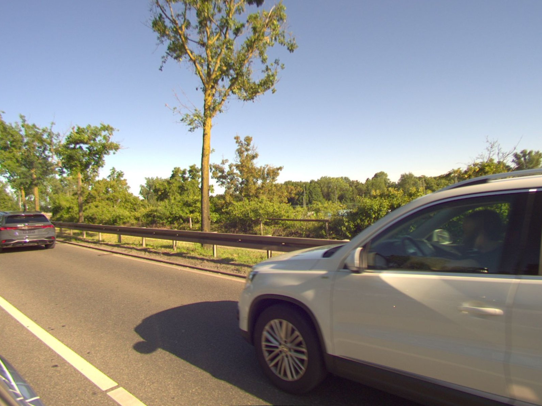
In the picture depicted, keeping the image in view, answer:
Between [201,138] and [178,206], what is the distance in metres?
9.21

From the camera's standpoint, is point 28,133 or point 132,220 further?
point 28,133

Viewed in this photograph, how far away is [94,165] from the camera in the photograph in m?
20.2

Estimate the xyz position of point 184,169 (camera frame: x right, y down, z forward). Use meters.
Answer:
(-8.09, -2.99, 30.84)

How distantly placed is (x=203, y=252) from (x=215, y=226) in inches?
210

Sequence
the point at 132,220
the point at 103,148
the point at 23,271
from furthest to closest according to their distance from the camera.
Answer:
the point at 132,220 > the point at 103,148 > the point at 23,271

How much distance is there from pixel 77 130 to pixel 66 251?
900 centimetres

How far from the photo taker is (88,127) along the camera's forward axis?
19.7m

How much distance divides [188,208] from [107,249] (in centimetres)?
655

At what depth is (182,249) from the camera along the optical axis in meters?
10.3

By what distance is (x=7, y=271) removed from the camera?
8120 millimetres

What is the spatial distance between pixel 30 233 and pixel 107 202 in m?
23.4

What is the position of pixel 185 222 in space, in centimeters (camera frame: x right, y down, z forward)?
(-447, 97, 1730)

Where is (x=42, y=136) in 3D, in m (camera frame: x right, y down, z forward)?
(-17.73, -5.02, 26.03)

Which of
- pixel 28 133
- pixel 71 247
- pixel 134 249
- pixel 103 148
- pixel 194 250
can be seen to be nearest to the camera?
pixel 194 250

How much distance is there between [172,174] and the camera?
30332mm

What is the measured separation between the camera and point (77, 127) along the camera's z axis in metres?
18.3

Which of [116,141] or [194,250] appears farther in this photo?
[116,141]

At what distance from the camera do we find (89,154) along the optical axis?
18271 mm

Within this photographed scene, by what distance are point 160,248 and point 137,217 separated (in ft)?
38.4

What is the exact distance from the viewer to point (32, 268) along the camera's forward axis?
8.56m

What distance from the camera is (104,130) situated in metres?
18.6

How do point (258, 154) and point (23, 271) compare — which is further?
point (258, 154)
